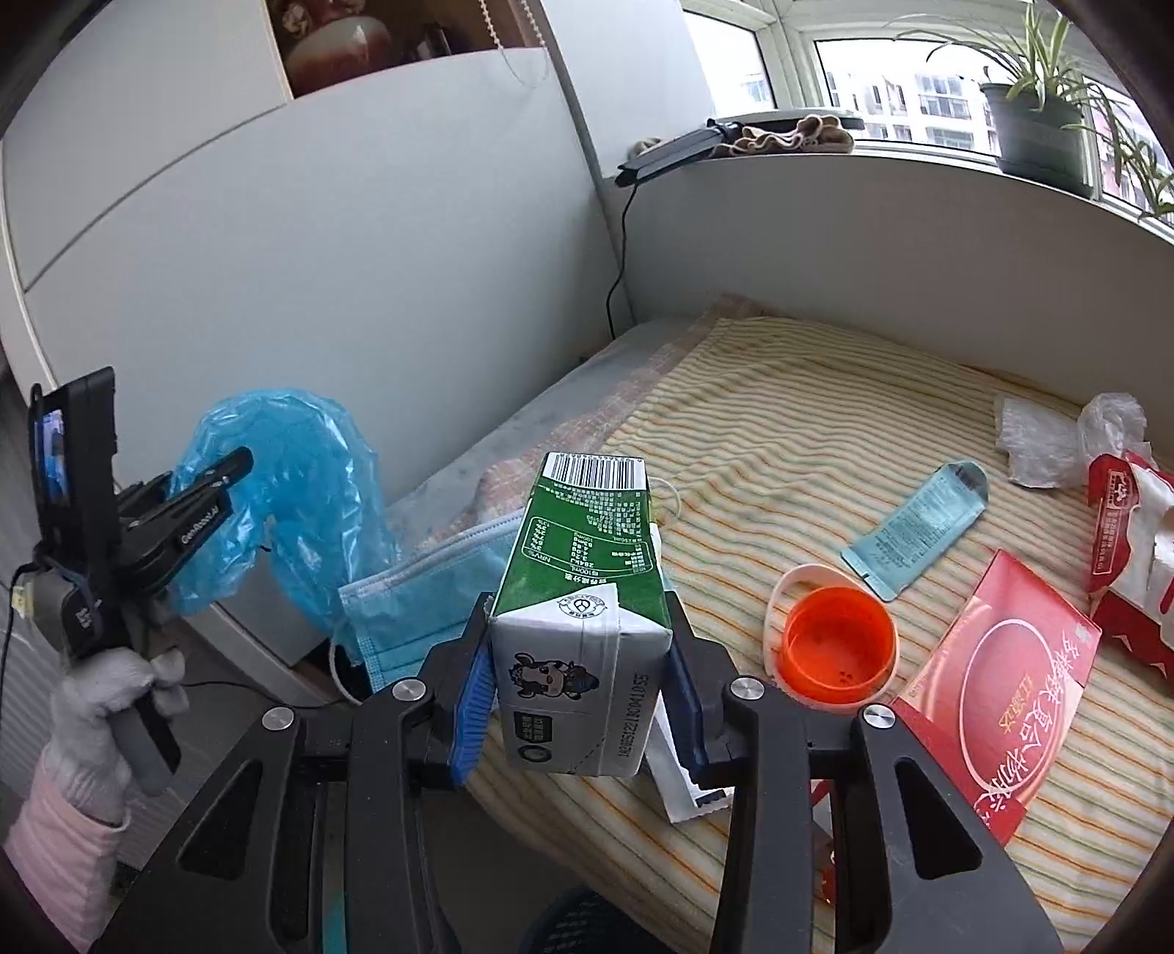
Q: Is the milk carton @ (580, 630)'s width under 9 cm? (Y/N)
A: Y
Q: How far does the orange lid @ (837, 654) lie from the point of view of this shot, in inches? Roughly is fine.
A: 6 in
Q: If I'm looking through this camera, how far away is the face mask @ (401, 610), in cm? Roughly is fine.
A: 23 cm
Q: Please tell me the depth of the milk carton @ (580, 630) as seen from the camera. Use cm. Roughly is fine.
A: 9 cm
